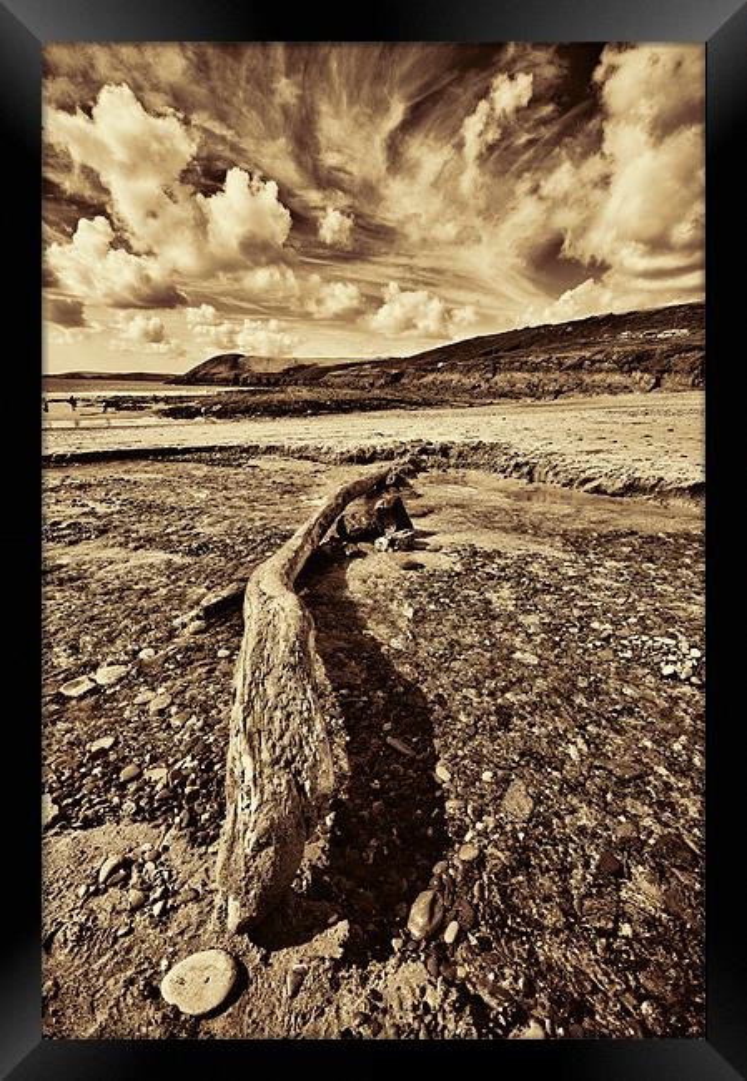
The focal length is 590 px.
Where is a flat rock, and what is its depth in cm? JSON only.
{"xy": [200, 982], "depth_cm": 107.0}
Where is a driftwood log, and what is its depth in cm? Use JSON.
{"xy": [277, 729], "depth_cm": 115.6}
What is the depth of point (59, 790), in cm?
133.3
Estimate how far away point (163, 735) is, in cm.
143.1
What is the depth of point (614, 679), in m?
1.617
